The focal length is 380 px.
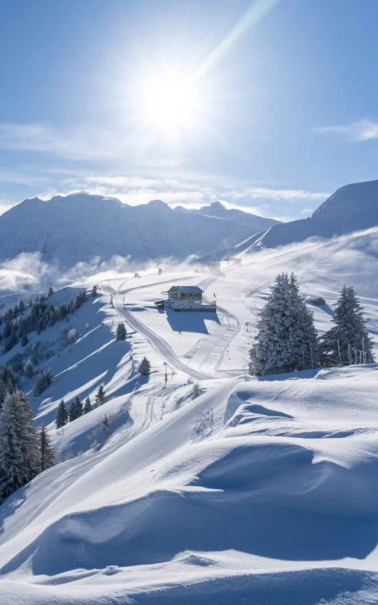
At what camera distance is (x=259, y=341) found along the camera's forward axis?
2792cm

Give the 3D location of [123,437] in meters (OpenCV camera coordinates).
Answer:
(-4.23, 8.67, 24.73)

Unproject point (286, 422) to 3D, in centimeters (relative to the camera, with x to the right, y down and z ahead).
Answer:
(287, 351, 1129)

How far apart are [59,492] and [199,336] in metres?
48.1

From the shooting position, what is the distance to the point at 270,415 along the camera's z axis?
1226 cm

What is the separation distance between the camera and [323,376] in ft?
63.7

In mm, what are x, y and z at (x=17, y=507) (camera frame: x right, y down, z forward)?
(-8983, 10715, 20156)

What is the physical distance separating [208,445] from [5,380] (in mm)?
63391

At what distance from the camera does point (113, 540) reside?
6945 mm

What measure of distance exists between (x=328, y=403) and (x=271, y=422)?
277cm

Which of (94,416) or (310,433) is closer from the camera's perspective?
(310,433)

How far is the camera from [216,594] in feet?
16.2

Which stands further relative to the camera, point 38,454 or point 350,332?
point 350,332

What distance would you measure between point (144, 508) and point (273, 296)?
70.9 feet

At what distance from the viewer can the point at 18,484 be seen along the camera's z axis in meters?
24.1

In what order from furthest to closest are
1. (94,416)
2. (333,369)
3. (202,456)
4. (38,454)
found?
(94,416) > (38,454) > (333,369) > (202,456)

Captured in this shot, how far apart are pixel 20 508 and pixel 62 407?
20472mm

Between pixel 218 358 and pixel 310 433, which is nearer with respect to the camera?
pixel 310 433

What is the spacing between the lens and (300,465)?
7750mm

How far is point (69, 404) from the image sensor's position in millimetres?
46188

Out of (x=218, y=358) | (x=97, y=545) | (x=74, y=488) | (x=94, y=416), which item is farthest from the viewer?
(x=218, y=358)

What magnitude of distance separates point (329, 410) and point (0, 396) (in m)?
59.6

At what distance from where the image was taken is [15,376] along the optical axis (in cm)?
6606
